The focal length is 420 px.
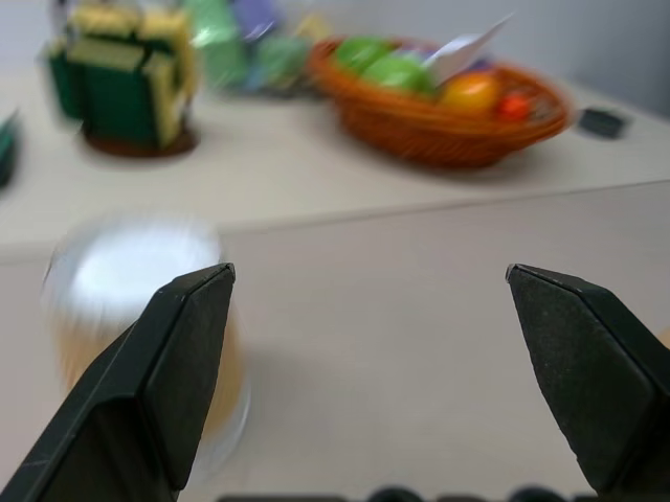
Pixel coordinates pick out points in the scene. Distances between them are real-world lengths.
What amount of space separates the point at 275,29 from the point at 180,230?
16.55 inches

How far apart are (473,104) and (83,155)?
14.17 inches

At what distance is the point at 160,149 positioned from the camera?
1.153 feet

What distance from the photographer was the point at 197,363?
0.076 meters

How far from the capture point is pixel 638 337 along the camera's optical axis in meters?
0.066

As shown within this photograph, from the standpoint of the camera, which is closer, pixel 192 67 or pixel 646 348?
pixel 646 348

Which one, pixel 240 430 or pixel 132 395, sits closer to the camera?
pixel 132 395

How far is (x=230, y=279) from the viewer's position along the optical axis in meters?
0.101

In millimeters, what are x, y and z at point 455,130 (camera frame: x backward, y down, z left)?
(-337, -101, -98)

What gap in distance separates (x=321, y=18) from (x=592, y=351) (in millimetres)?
565

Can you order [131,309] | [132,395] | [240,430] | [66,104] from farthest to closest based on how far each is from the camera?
[66,104] → [240,430] → [131,309] → [132,395]

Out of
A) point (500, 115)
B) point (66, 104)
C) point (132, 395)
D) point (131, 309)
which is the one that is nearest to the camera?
point (132, 395)

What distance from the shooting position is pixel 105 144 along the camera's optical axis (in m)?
0.341

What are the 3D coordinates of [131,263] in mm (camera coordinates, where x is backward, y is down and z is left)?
(-130, 3, 65)

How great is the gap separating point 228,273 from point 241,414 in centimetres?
9.6

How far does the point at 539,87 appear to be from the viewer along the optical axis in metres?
0.469

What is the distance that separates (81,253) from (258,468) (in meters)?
0.100

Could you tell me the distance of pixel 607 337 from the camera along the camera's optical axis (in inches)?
2.67

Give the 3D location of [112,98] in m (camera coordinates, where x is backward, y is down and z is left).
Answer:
(-0.328, -0.125, 0.180)

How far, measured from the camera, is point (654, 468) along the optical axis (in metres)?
0.061

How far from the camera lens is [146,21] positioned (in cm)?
31.2

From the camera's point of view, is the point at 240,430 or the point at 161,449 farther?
the point at 240,430

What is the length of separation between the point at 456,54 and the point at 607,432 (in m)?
0.438
